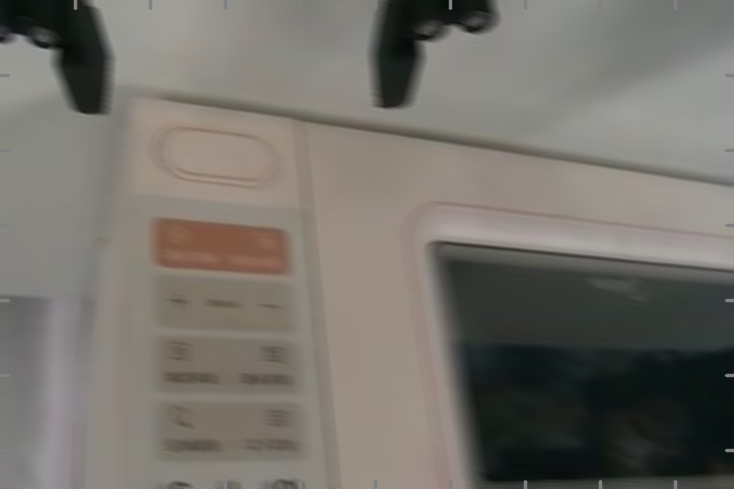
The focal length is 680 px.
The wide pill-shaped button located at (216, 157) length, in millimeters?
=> about 57 millimetres
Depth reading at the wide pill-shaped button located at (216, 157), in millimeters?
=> about 306 millimetres
